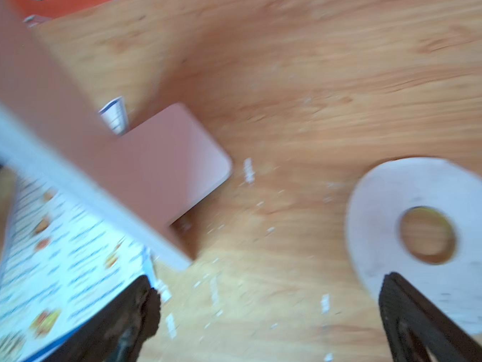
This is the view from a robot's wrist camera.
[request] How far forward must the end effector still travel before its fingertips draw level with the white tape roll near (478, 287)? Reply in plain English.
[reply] 53 mm more.
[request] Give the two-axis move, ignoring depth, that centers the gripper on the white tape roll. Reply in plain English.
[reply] 151 mm right and 73 mm down in the gripper frame.
